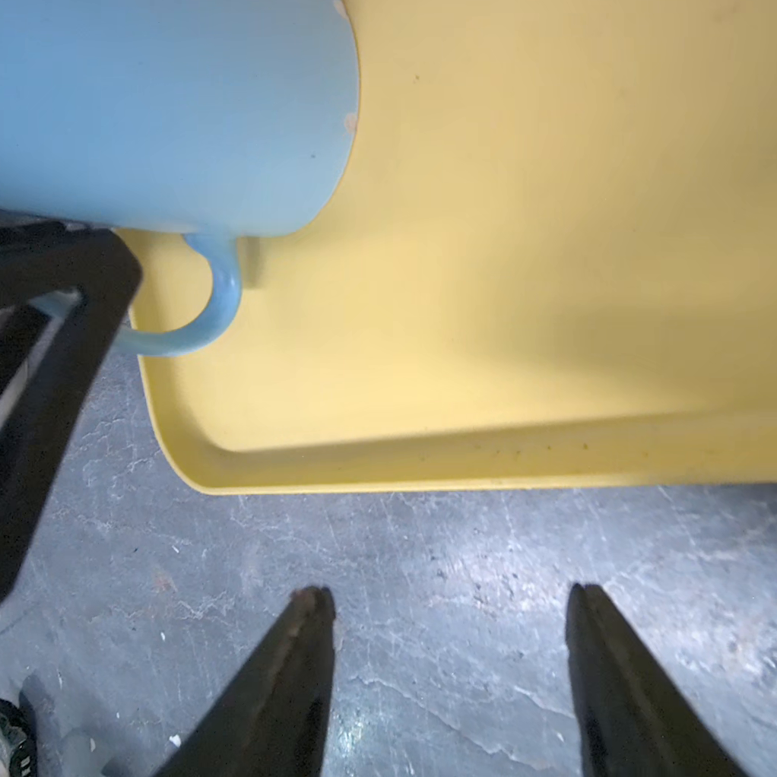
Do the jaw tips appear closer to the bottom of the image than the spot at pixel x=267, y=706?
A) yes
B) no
B
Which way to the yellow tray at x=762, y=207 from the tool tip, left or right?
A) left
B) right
B
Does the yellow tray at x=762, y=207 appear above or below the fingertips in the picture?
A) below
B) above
B
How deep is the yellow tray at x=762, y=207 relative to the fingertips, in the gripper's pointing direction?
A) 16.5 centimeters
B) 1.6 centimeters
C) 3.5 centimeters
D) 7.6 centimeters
C
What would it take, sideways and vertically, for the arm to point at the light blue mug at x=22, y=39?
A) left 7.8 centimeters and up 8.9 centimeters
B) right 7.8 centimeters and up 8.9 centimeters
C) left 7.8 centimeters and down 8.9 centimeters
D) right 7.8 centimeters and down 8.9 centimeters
A
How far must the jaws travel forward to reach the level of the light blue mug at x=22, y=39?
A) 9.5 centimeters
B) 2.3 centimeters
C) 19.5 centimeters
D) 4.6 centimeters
D
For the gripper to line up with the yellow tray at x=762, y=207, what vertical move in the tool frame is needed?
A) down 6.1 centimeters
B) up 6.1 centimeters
B
